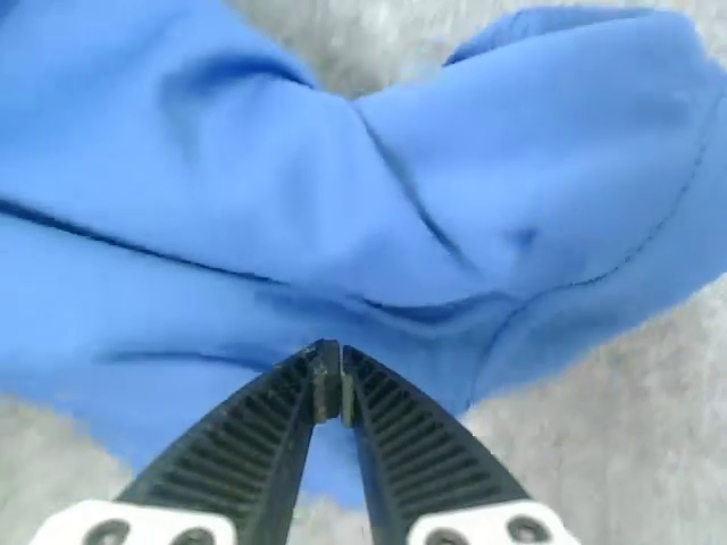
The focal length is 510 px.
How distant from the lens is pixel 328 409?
0.125 m

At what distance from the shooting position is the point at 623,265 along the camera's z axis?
160mm

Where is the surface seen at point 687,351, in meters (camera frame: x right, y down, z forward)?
(0.115, 0.029, 0.190)

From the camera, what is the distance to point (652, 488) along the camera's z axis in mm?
203

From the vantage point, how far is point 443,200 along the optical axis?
0.143 meters

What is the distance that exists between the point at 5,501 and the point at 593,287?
0.211m

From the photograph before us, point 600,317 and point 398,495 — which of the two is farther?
point 600,317

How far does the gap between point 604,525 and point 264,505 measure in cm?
17.6

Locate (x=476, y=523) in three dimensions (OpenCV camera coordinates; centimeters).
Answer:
(1.5, 3.6, 7.4)

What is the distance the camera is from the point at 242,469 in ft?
0.290

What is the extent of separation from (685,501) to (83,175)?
0.244m

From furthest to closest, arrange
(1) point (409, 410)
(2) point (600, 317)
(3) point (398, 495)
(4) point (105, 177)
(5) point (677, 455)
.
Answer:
1. (5) point (677, 455)
2. (2) point (600, 317)
3. (4) point (105, 177)
4. (1) point (409, 410)
5. (3) point (398, 495)

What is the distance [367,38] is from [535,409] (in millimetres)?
139

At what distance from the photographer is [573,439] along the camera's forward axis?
194 mm

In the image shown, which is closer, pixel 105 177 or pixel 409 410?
pixel 409 410

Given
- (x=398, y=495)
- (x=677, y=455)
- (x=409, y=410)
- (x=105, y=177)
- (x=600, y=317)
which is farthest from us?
(x=677, y=455)

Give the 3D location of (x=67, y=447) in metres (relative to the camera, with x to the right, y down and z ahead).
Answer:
(-0.103, 0.059, 0.173)

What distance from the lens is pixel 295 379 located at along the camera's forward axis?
117 mm

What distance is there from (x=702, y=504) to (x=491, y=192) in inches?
6.59

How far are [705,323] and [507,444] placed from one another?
8.5 centimetres

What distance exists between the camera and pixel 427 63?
156 millimetres

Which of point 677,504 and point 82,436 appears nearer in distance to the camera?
point 82,436

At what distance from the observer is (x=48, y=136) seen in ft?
0.443
